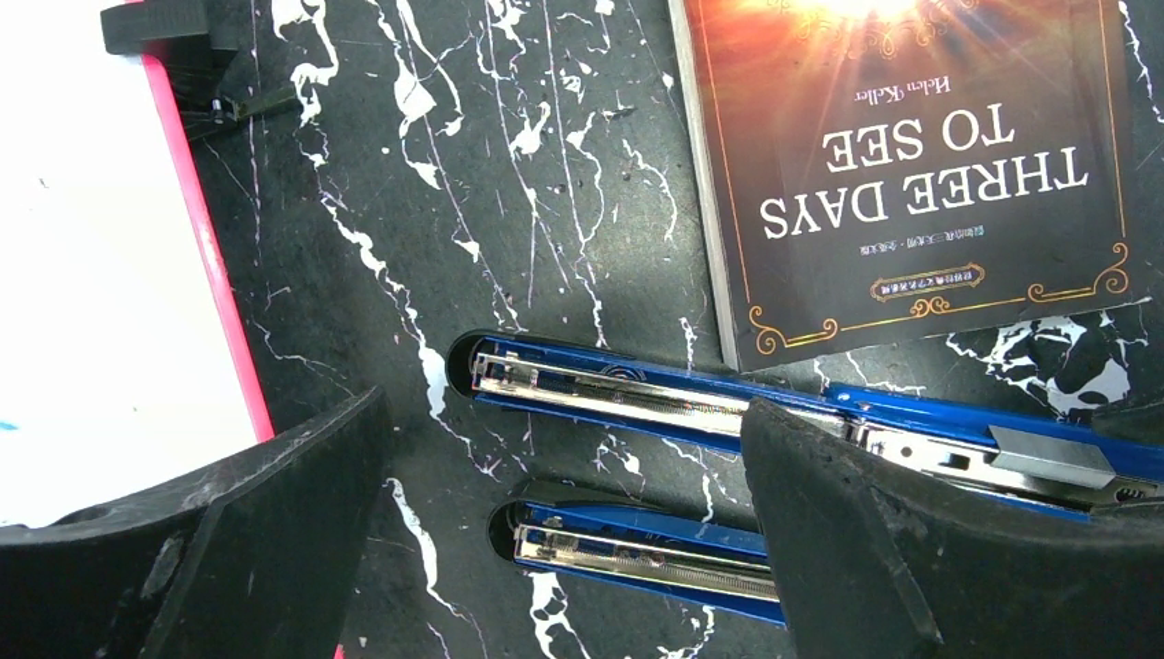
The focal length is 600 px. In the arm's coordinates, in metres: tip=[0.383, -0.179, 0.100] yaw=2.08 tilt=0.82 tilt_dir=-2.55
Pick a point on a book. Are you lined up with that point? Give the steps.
Book: pixel (910, 131)
Spot straight below the gripper: (578, 375)
Error right in the image ~ 0.113 m
Error up in the image ~ 0.083 m
Image right, in the arm's axes = (cos(yaw), sin(yaw)) = (cos(2.08), sin(2.08)) = (-0.487, 0.873)
Image up, in the arm's axes = (-sin(yaw), cos(yaw)) = (-0.873, -0.487)
Move = error right * image right + error up * image up = 0.113 * (-0.487, 0.873) + 0.083 * (-0.873, -0.487) = (-0.127, 0.058) m
Target = tip + move = (0.383, -0.179) + (-0.127, 0.058) = (0.256, -0.121) m
Length of the move = sqrt((-0.127)**2 + 0.058**2) = 0.140 m
Lined up (within 0.02 m)? 0.140 >= 0.02, so no
